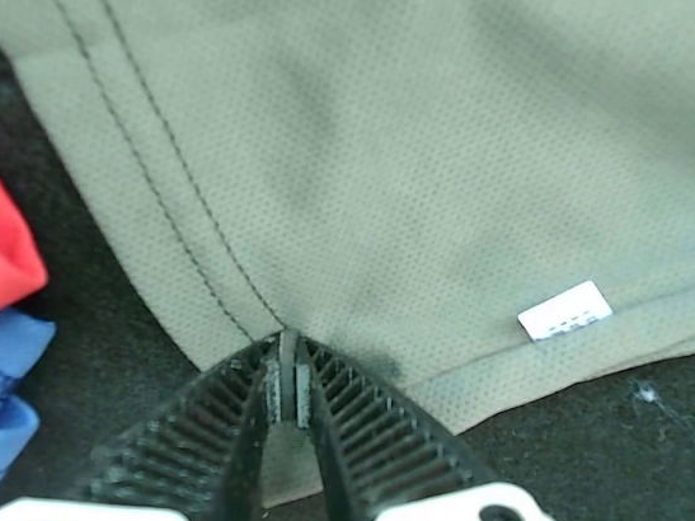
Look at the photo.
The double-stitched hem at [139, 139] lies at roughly 4.6 in from the camera.
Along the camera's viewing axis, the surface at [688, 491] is 5.9 in out.
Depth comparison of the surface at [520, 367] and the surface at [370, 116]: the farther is the surface at [520, 367].
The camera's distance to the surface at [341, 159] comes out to 4.9 in.
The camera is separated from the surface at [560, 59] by 4.6 in.
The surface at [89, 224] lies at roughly 4.9 in from the camera.
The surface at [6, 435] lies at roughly 4.7 in from the camera.
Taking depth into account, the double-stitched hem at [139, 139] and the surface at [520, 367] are 4.0 in apart.
